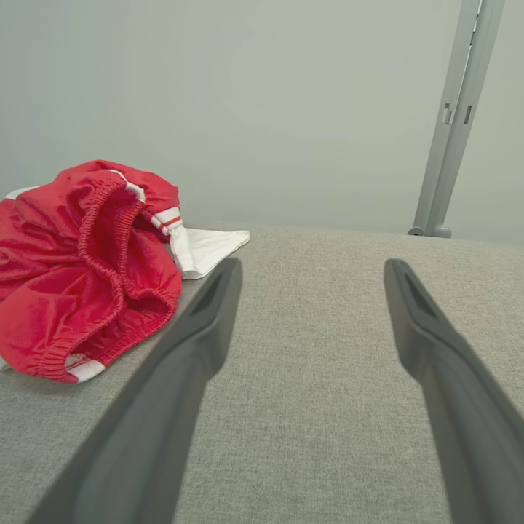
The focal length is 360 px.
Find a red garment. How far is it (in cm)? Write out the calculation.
Location: (70, 274)
Opposite edges: (17, 370), (137, 170)
Size in pixels = sqrt((137 - 17)**2 + (370 - 170)**2) = 233 px
True size ~ 18.9 cm
Distance from the camera = focal length * true size / size in pixels = 360 * 18.9 / 233 = 29.2 cm
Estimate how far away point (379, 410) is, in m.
0.23
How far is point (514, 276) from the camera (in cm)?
38.2
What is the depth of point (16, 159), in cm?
75.2
